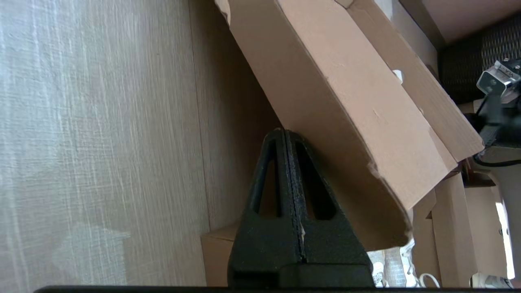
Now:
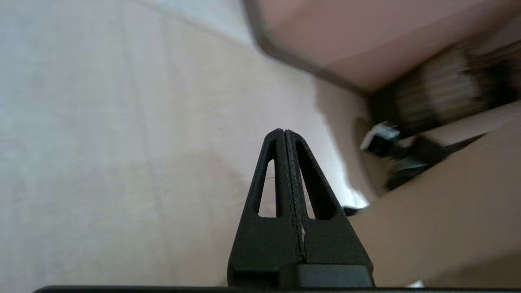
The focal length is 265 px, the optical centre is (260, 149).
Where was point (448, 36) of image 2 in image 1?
out of view
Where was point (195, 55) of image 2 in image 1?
out of view
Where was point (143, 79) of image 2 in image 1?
out of view
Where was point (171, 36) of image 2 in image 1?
out of view
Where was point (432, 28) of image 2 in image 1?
out of view
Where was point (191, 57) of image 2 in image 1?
out of view
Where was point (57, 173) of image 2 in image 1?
out of view
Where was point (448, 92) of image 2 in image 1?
out of view
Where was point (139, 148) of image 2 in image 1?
out of view
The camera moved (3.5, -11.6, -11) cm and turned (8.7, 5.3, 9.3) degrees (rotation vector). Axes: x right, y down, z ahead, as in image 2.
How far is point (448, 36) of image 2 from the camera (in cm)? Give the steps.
Same point in image 1: out of view, so can't triangulate
Depth ≈ 83.1 cm
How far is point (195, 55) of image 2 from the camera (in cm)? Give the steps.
Same point in image 1: out of view, so can't triangulate
Depth ≈ 47.2 cm
